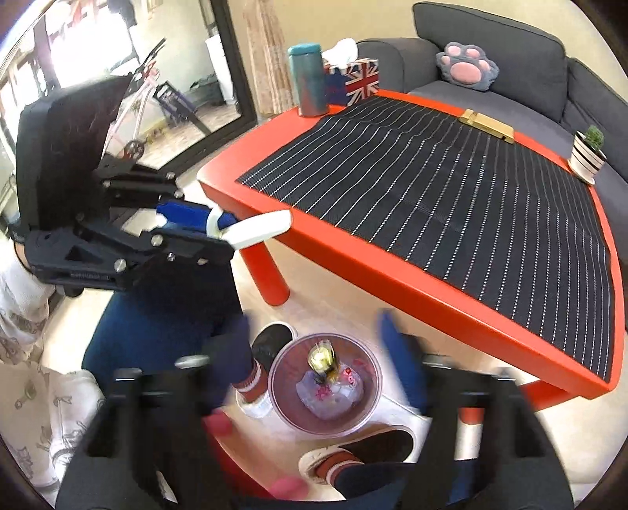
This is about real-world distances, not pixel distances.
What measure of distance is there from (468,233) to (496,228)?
0.045 m

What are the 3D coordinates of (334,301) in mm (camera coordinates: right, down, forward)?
(63, 141, 710)

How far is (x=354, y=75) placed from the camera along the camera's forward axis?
1.369ft

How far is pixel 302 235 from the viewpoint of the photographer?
0.254 m

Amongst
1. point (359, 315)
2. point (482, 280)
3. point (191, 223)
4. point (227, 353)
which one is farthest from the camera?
point (359, 315)

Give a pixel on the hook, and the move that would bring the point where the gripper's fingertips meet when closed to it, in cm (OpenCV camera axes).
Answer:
(259,230), offset (-3.4, -5.1, 1.7)

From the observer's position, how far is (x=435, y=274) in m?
0.199

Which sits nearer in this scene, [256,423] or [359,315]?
[256,423]

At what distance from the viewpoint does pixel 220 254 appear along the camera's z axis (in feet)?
0.467

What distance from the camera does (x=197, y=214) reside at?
15.2 cm

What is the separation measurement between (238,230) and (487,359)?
72.8cm

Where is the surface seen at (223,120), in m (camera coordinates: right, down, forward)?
(-0.802, -1.188, 1.807)

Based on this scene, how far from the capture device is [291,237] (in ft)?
0.889

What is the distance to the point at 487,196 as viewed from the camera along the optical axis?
25.0cm

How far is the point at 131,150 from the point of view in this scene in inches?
44.73

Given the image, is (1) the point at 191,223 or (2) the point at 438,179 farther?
(2) the point at 438,179

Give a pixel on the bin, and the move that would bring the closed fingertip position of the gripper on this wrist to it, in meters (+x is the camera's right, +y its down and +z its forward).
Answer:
(285, 392), offset (-0.063, 0.263, 0.329)

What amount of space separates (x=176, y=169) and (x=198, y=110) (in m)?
1.589

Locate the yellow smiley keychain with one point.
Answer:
(324, 359)

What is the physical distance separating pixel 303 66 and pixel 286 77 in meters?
1.159
